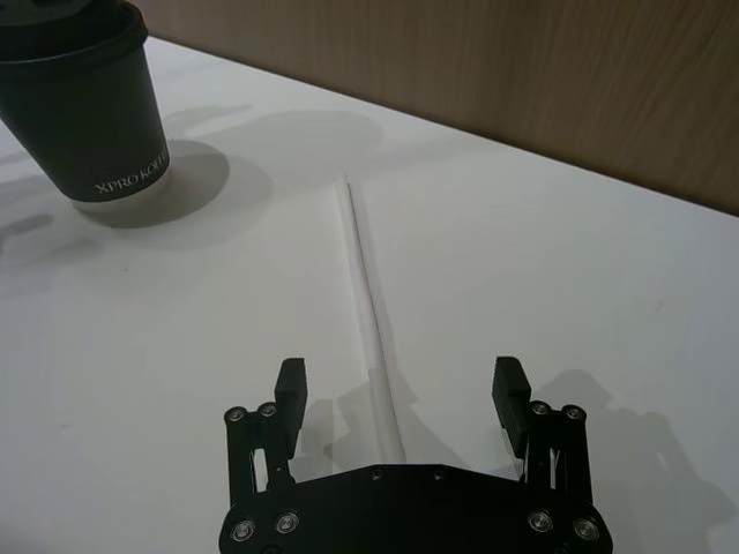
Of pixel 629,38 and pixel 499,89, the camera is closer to pixel 629,38.
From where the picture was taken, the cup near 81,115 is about 0.226 m away.
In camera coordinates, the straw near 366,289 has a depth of 0.243 m.
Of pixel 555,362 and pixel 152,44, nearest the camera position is pixel 555,362.
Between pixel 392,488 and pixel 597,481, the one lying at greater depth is pixel 597,481.
